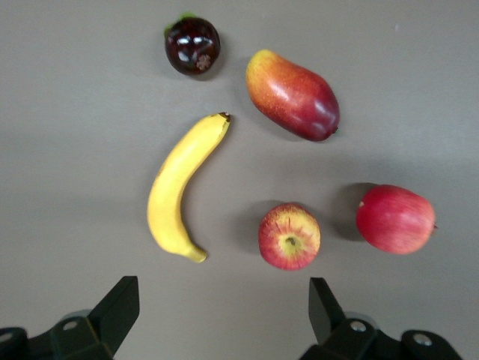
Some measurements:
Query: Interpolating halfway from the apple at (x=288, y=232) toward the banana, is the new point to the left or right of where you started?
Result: left
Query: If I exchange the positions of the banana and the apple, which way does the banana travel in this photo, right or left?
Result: right
